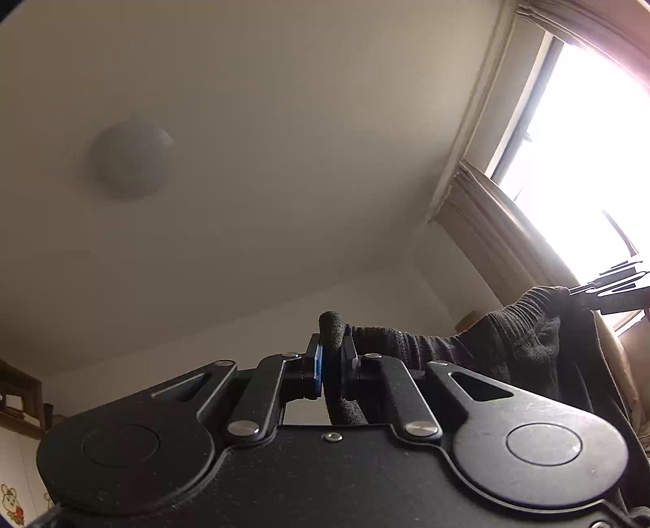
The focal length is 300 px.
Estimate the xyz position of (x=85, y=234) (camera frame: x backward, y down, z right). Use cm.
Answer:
(-113.8, -16.8, -123.0)

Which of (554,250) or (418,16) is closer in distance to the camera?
(418,16)

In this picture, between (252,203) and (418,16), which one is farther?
(252,203)

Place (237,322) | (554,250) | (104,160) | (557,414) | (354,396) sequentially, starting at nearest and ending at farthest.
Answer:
(557,414)
(354,396)
(104,160)
(554,250)
(237,322)

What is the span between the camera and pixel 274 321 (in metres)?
2.409

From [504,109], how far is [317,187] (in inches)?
50.73

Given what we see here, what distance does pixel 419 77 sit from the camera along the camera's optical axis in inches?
52.20

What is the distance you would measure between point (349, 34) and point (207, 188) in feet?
3.181

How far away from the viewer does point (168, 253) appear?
152.2 centimetres

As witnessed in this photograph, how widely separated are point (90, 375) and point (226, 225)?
1.875 m

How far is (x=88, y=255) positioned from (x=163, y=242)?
45.0 cm

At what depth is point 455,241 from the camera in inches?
88.05

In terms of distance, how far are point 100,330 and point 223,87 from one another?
1.789m

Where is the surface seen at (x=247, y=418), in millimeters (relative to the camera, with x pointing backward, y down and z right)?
(-63, 36, -20)

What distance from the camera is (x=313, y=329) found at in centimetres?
241.9

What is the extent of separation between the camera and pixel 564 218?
1.420 meters

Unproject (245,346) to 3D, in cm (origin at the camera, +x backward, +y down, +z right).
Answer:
(-225.8, 61.5, -68.5)

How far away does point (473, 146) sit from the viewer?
183.3 cm

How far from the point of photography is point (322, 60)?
108.6 centimetres

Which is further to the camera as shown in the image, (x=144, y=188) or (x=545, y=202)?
(x=545, y=202)

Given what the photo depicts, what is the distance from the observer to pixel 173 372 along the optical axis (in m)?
2.038

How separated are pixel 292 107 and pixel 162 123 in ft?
1.890

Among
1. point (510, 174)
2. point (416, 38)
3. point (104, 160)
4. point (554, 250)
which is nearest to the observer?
point (104, 160)
